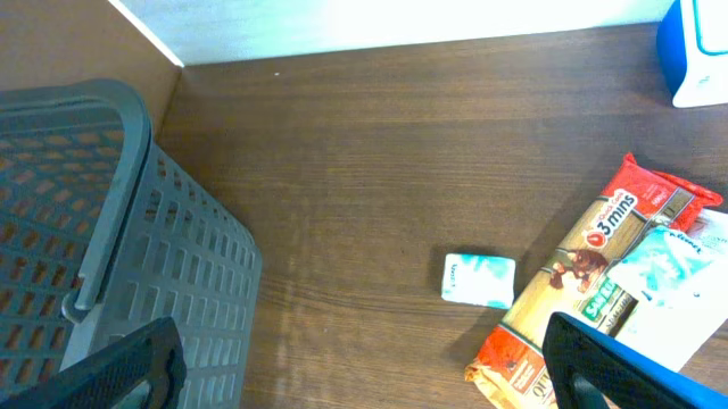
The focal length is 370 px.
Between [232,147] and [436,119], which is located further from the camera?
[232,147]

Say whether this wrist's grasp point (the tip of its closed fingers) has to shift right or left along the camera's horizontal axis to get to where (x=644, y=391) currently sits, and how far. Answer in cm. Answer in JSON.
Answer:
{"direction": "right", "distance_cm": 4.8}

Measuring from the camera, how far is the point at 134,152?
9.72 inches

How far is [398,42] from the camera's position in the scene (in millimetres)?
606

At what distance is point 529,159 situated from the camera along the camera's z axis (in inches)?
18.88

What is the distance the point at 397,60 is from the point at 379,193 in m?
0.235

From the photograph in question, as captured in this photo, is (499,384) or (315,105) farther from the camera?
(315,105)

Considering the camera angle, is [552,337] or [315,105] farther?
[315,105]

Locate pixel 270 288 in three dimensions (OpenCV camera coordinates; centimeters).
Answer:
(-12.9, 11.2, 50.1)

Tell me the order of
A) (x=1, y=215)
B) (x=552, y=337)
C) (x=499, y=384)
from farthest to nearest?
(x=1, y=215)
(x=499, y=384)
(x=552, y=337)

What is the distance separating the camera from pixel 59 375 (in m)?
0.067

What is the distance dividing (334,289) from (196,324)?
0.588 ft

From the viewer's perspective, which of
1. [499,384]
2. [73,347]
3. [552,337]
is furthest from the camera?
[499,384]

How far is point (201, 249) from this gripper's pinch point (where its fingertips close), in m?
0.301

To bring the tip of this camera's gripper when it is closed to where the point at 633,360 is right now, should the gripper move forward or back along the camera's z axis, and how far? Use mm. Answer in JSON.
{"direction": "back", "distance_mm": 28}

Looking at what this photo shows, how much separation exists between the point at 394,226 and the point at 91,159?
349 millimetres

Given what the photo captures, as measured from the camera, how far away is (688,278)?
0.347 meters

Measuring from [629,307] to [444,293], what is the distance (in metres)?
0.184

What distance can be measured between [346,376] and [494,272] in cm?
21.1

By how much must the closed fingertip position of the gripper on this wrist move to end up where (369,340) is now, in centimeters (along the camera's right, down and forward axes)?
(0.5, 12.8, 34.8)

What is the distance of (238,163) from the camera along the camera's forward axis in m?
0.597

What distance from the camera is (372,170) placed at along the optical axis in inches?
20.87

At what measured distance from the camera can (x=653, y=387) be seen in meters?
0.061

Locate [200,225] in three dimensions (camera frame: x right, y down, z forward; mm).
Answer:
(-158, 19, 353)

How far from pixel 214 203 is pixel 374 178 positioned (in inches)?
8.69

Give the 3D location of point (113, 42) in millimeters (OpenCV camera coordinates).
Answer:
(-412, -267, 597)

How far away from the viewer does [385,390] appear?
0.418m
